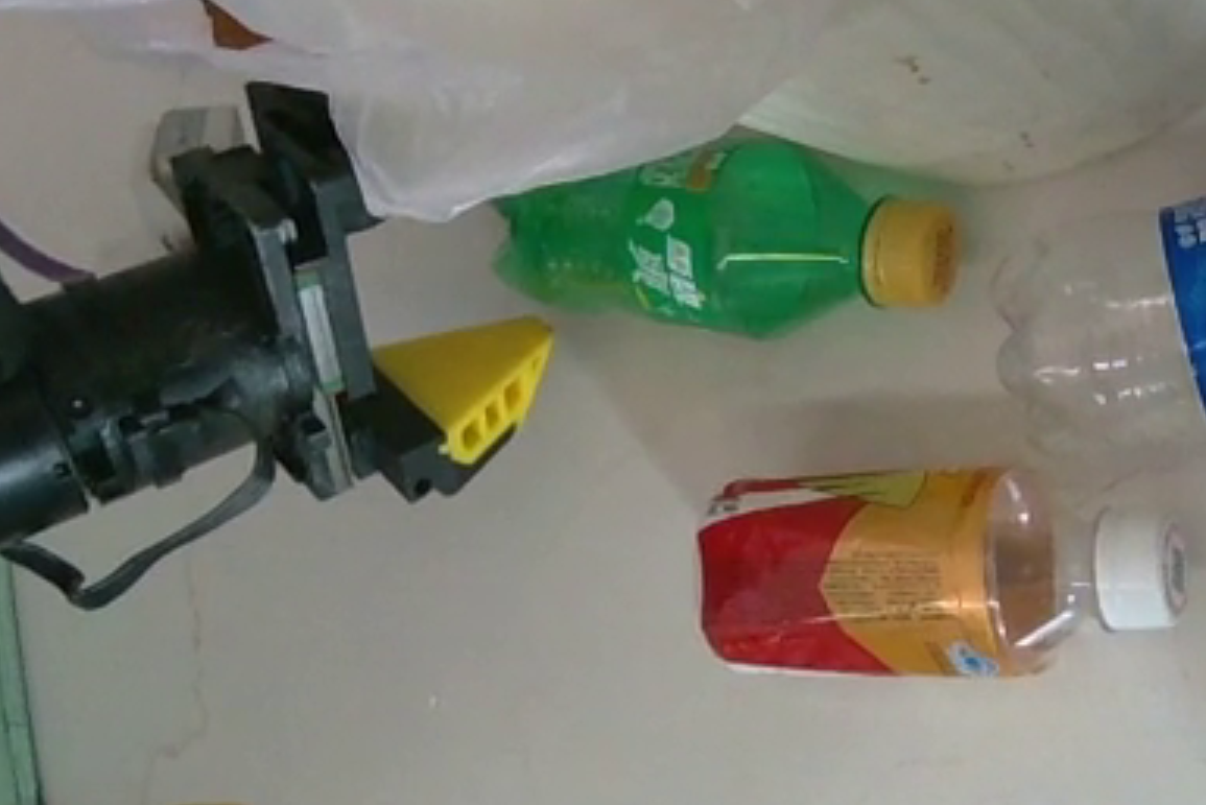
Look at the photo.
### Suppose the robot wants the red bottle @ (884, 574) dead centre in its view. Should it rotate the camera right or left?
right

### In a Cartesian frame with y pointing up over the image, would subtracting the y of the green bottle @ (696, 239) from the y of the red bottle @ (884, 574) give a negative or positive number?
negative

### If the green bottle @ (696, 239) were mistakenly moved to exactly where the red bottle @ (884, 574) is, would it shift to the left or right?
right

